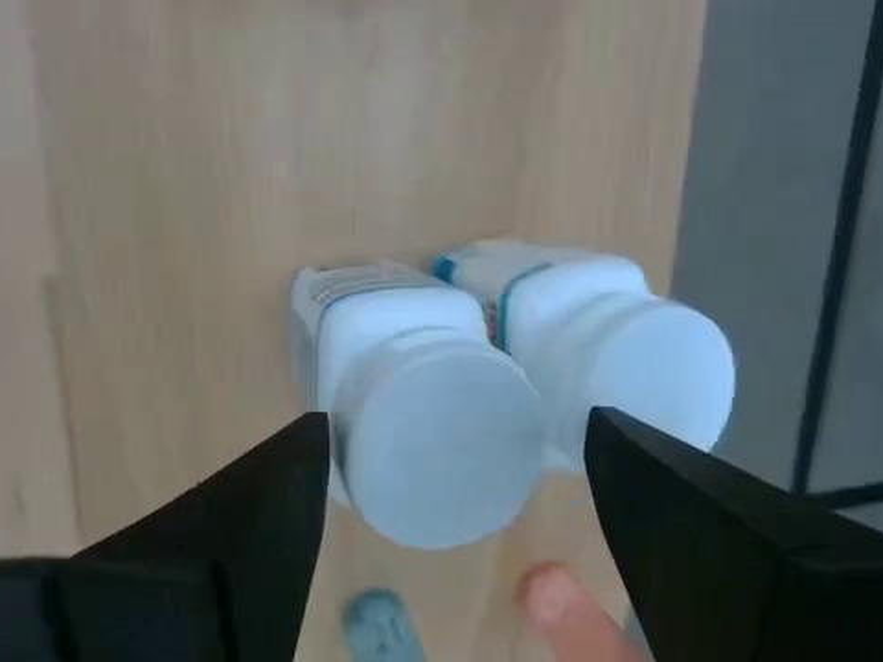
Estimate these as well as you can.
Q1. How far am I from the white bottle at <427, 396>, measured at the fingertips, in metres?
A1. Approx. 0.010 m

